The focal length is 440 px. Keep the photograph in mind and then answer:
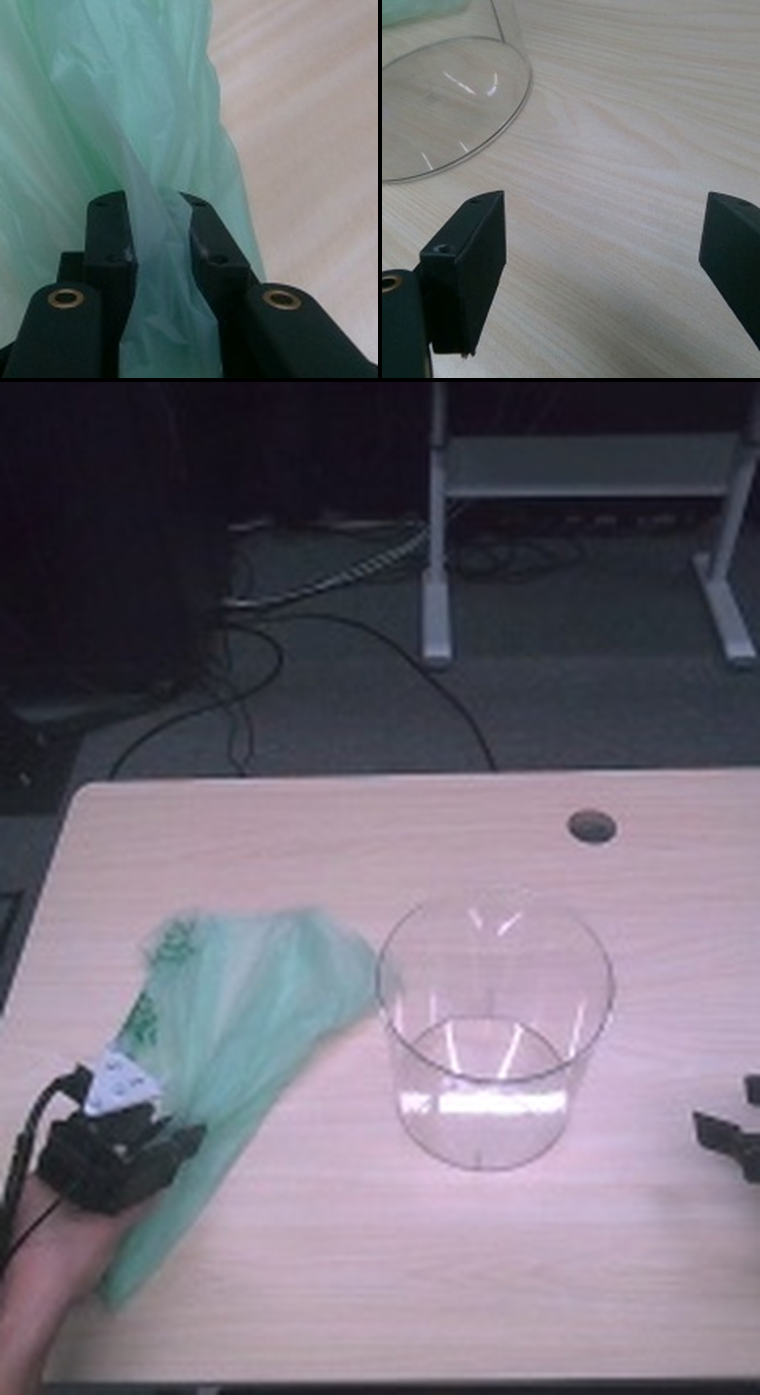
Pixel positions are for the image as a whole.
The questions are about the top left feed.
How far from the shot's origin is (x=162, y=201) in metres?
0.105

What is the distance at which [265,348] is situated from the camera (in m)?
0.065

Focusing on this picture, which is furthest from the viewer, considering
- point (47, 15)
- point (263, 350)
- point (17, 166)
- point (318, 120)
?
point (318, 120)

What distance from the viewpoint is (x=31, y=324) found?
0.061 metres

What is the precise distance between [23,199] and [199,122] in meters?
0.060

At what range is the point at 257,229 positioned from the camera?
0.135 metres

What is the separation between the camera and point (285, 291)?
7.7 cm

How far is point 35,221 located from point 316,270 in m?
0.081

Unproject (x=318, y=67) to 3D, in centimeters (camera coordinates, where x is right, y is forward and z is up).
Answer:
(4.6, 17.1, 4.4)

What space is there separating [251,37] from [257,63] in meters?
0.013

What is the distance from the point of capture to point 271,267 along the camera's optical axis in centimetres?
13.2

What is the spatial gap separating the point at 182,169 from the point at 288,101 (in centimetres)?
5.9

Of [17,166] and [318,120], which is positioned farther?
[318,120]

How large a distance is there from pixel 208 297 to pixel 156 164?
0.046 m

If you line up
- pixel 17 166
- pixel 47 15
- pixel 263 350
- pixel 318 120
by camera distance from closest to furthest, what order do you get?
pixel 263 350
pixel 17 166
pixel 47 15
pixel 318 120

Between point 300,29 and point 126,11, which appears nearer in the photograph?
point 126,11

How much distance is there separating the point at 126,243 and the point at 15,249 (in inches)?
1.22

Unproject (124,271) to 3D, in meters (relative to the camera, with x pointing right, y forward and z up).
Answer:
(-0.011, 0.076, -0.015)

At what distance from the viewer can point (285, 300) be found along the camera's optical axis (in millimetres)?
76

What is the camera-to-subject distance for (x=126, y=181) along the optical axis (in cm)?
10.6

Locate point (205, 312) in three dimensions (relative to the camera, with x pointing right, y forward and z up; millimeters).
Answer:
(3, 82, -23)

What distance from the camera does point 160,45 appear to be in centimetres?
14.5

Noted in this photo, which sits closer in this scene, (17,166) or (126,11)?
(17,166)
